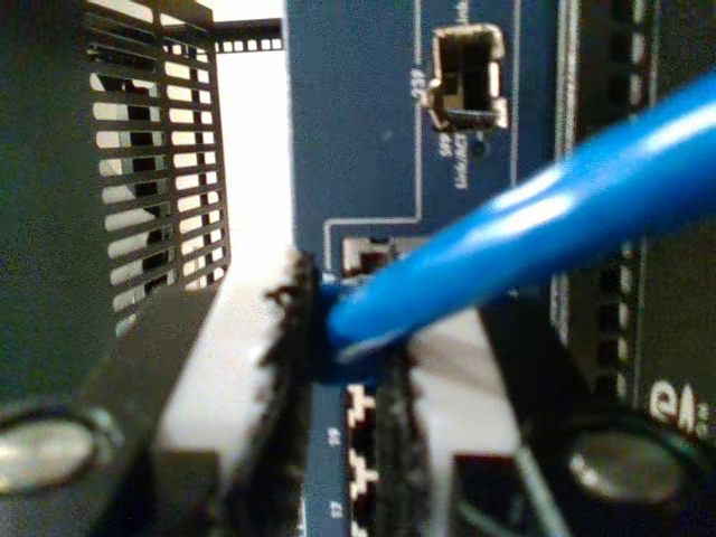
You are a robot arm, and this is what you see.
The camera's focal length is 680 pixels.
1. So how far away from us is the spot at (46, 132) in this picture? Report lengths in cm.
Depth: 30.3 centimetres.
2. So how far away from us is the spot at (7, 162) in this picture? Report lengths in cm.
Depth: 27.9 centimetres.
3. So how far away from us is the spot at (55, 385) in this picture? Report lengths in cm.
Depth: 30.7 centimetres.
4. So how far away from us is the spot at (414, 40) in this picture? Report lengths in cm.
Depth: 11.2 centimetres.
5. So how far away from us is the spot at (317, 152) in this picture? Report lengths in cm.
Depth: 11.7 centimetres.
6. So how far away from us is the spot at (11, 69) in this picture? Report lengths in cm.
Depth: 28.2 centimetres.
